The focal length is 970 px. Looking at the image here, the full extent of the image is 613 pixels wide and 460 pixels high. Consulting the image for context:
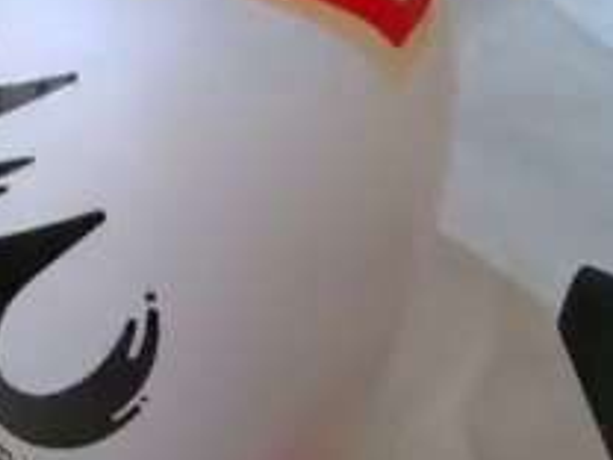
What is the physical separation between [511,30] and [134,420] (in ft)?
0.40

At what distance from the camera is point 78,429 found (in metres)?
0.10

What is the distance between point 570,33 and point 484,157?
0.086 feet

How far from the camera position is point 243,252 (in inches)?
3.88

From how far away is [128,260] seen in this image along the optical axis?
0.10 meters

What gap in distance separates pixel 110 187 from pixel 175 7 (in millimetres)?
18

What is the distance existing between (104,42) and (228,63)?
0.039 ft

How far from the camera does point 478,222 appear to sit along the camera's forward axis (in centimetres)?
20.3

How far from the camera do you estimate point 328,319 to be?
107 millimetres

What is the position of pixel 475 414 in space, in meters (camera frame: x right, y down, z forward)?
(0.046, 0.052, 0.277)

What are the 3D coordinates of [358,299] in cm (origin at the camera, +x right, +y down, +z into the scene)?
(0.5, 0.8, 10.9)

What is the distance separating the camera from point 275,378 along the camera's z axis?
10.6cm

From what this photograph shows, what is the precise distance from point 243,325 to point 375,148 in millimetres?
23

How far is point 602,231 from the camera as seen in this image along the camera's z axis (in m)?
0.19

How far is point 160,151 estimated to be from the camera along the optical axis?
0.309 ft

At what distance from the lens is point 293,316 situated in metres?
0.10

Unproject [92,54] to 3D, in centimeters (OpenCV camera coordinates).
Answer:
(-2.1, -1.7, 9.3)
